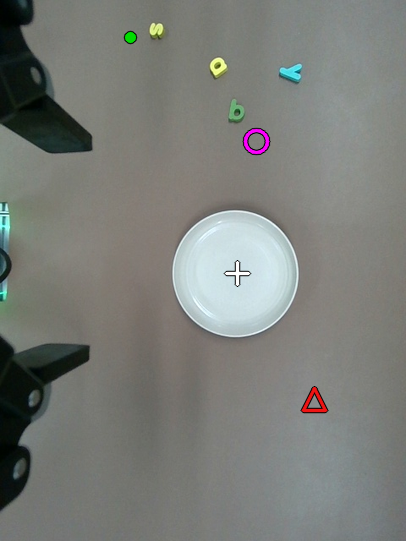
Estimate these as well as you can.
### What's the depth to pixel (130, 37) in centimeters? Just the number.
57.2

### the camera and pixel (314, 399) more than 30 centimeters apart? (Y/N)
Y

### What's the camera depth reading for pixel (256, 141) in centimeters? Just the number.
52.2

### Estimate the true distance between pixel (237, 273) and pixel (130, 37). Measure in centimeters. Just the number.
45.6

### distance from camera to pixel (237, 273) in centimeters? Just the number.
52.9

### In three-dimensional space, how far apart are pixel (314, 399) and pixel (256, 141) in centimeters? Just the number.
41.8

